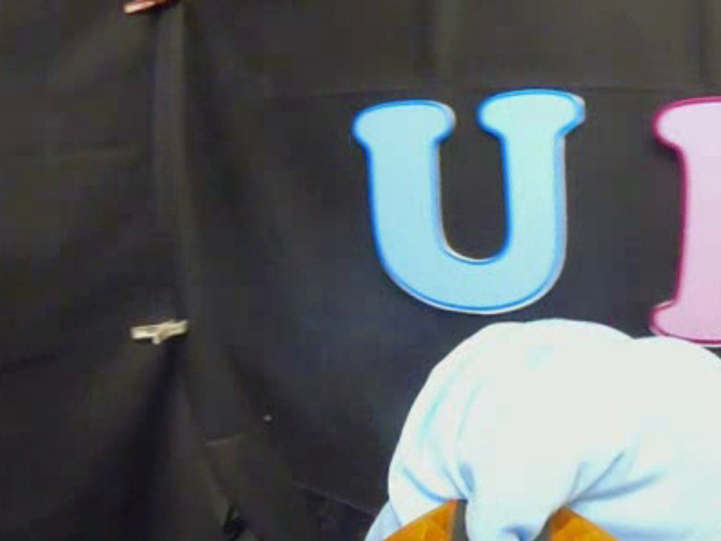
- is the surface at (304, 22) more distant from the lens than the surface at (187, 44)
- no
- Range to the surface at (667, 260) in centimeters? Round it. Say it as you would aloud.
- fifty-seven centimetres
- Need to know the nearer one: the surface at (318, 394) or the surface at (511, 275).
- the surface at (511, 275)
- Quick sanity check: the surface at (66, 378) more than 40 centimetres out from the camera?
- yes
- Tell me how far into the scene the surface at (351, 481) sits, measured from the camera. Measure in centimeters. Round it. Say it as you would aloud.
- one hundred centimetres
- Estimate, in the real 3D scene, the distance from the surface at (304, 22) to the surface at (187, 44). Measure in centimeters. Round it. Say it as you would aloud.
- thirty-three centimetres
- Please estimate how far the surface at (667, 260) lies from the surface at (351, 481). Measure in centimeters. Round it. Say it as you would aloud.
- seventy-one centimetres
